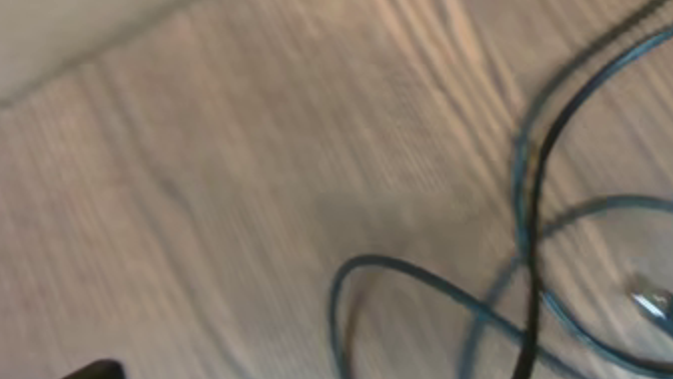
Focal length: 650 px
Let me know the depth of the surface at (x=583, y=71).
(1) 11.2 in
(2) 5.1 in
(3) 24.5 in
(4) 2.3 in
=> (1) 11.2 in
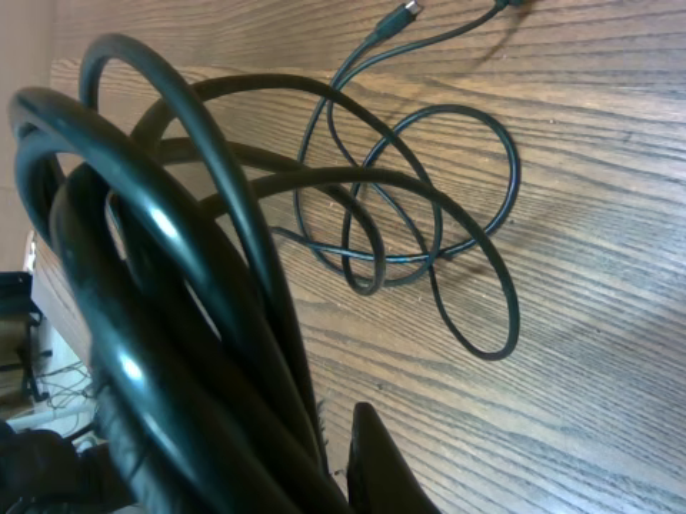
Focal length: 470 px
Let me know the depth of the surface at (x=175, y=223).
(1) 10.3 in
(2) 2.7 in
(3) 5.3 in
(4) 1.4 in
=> (2) 2.7 in
